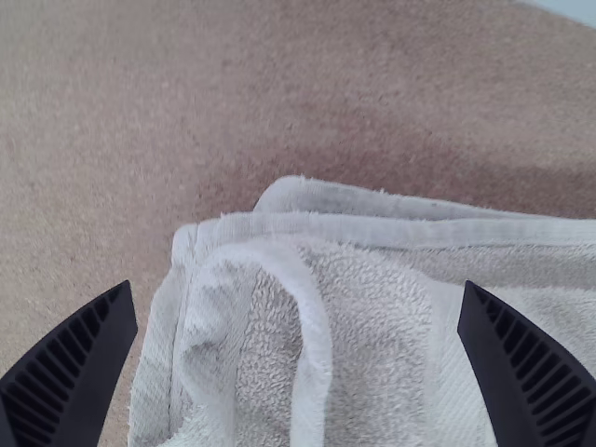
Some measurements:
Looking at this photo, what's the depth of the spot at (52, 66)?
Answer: 20 cm
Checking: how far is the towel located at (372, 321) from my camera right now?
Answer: 16 cm
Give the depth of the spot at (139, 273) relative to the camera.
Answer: 19 cm
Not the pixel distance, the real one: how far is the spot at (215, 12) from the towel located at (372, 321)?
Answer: 14 cm
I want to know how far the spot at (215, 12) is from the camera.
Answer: 20 cm
